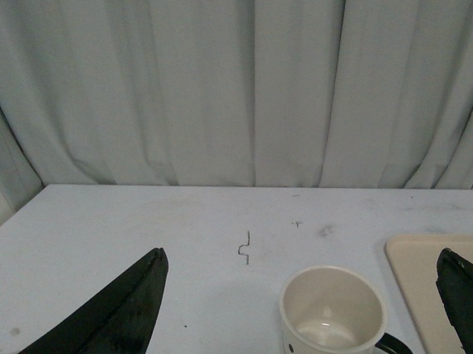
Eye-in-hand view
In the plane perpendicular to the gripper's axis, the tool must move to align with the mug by 2.6 in right and 9.2 in down.
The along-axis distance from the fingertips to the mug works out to 6.4 in.
